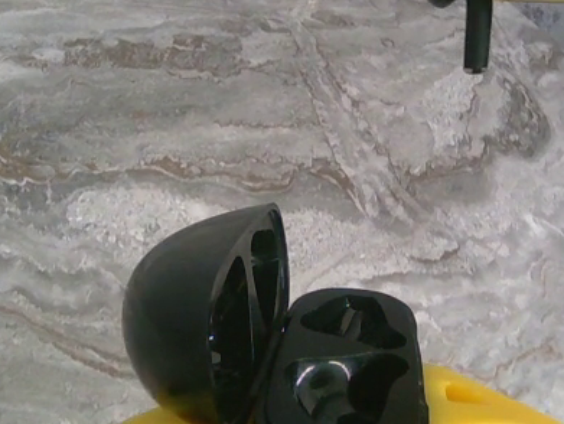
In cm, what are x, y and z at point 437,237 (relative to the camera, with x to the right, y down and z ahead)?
(9.9, 1.6, 35.3)

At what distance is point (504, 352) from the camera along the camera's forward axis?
1.031 ft

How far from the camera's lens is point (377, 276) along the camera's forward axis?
12.56 inches

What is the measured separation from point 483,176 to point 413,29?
6.80 inches

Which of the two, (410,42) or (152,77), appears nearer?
(152,77)

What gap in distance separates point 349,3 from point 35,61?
0.900 ft

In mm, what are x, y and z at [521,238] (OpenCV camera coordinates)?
(164, 18, 377)

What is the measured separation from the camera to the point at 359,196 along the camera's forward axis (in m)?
0.35

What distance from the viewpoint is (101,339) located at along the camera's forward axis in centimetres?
25.1

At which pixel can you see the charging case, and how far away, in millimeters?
[341, 401], 73 millimeters

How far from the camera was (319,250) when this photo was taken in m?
0.32

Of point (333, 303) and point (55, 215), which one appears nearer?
point (333, 303)

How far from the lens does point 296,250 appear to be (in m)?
0.31

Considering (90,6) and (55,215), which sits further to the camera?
(90,6)

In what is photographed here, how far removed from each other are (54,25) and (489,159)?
1.035ft

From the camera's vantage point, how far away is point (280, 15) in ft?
1.46

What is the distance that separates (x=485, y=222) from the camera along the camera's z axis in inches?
14.80

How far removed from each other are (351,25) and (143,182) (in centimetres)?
25.3
